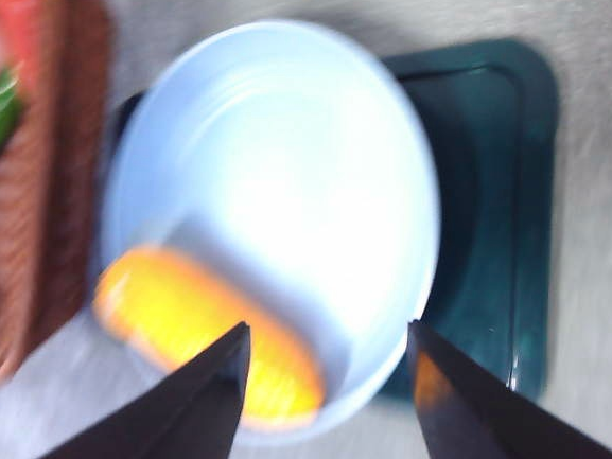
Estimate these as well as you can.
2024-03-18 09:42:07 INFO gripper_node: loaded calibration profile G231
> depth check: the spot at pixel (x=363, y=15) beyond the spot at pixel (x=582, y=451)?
Yes
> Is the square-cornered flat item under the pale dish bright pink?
No, the flat item under the dish is dark green.
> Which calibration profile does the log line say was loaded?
Profile G231
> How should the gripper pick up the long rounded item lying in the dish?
Gently, across its narrow side
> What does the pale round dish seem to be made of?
It looks like smooth plastic or glazed ceramic.
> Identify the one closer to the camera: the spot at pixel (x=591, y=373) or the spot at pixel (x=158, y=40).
The spot at pixel (x=591, y=373)
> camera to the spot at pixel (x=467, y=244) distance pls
7.9 in
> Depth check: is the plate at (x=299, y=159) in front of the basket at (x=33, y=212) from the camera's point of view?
Yes
